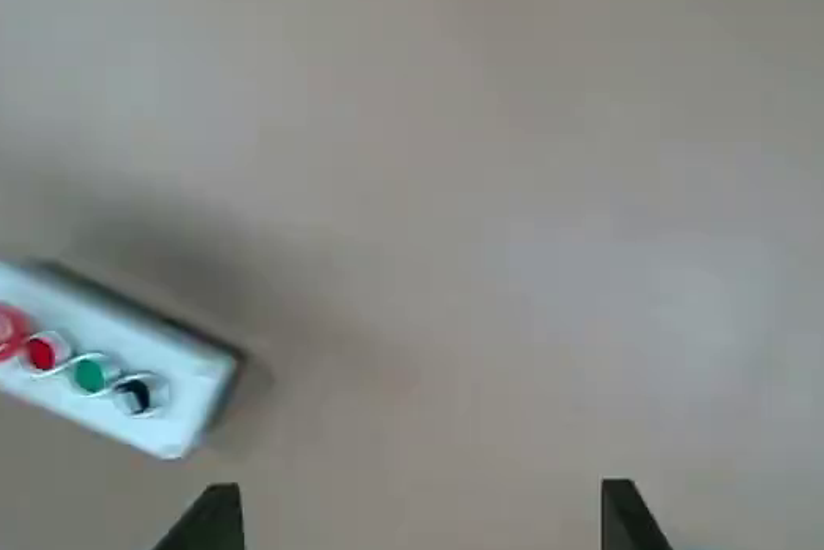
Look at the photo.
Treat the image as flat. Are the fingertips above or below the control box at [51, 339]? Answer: below
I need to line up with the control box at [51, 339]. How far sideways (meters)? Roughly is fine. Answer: left by 0.26 meters
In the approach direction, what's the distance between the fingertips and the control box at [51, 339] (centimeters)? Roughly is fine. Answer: 24 centimeters
